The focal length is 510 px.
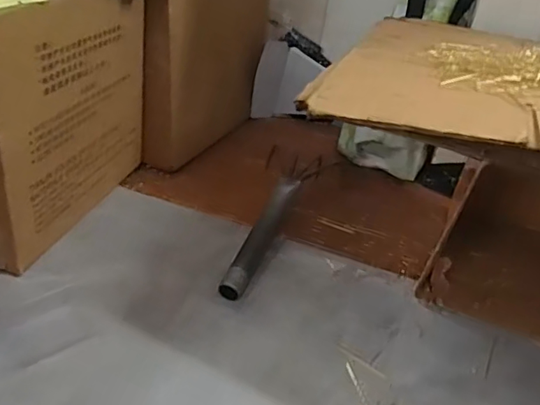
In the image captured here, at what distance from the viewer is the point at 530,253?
0.679 meters

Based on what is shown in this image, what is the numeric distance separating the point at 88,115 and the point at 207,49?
0.234 metres

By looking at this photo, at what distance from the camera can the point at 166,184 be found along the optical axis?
2.493 feet

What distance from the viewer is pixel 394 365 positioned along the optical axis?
1.654 ft

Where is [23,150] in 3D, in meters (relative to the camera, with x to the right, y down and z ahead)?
(-0.243, -0.051, 0.480)

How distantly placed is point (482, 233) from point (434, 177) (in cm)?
17.4

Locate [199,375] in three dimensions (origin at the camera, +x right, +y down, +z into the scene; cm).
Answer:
(-6.4, 15.1, 46.3)

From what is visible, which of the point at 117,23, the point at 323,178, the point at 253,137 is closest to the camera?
the point at 117,23

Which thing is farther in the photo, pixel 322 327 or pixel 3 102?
pixel 322 327

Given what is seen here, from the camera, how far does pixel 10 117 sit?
450 millimetres

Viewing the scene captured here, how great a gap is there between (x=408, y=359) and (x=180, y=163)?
437mm

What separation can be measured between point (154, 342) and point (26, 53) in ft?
0.965

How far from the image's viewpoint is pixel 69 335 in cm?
47.3

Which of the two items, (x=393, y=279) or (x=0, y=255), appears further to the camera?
(x=393, y=279)

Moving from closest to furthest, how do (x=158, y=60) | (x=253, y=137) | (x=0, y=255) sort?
(x=0, y=255) → (x=158, y=60) → (x=253, y=137)

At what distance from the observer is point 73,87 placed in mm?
532

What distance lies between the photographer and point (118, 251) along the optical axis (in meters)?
0.583

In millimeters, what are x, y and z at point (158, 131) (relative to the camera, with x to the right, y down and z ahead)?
(-163, -103, 725)

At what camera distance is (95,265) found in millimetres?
554

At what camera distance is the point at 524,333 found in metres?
0.563

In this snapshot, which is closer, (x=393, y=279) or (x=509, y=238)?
(x=393, y=279)

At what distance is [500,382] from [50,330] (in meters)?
0.420

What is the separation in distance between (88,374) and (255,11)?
63.5cm
